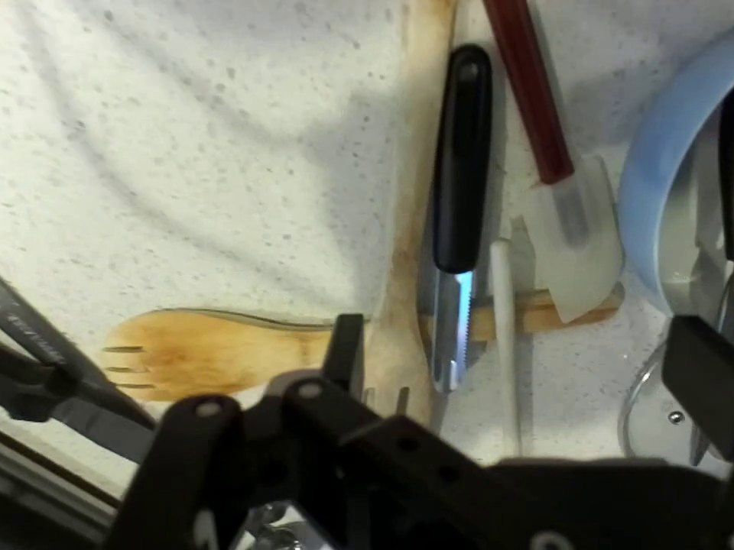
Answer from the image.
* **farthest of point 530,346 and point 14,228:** point 530,346
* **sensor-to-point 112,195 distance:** 28.0cm
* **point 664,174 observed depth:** 24.1cm
